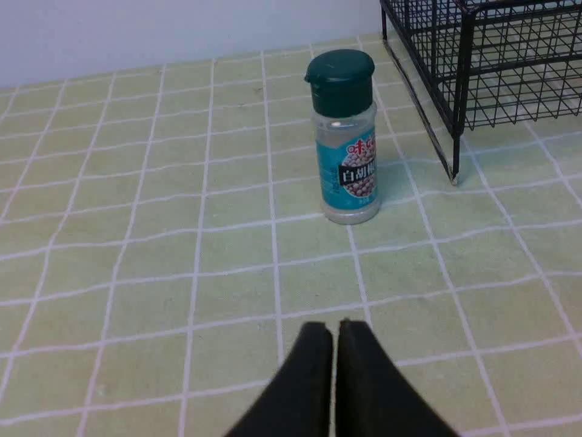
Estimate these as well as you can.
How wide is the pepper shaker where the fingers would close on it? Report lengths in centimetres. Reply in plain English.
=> Measured across, the pepper shaker comes to 3.4 cm.
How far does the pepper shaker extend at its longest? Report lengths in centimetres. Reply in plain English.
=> The object referred to as the pepper shaker is roughly 10.7 cm long.
